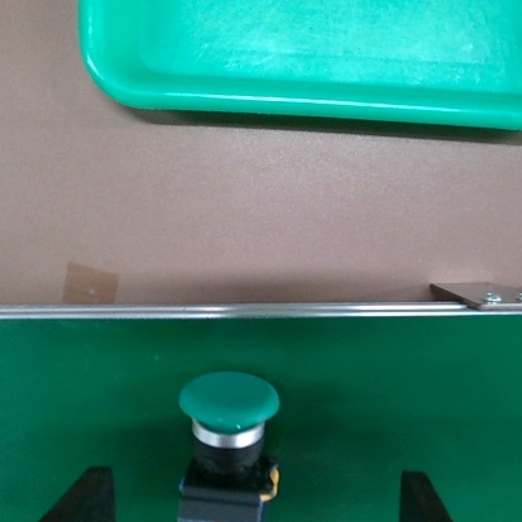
**If I wanted my jaws lined up with the green tray located at (499,63), how far would I slide sideways?**
11.7 centimeters right

**The green tray located at (499,63): still ahead of the fingertips after they advance 5 centimeters in the direction they face? Reply YES or NO.**
YES

**To get the tool pointing straight at the green button, which way do I go and by how much?**
1.5 centimeters left; 1.9 centimeters up

**How much reach is still needed along the approach axis to get level with the green button?**
3.2 centimeters

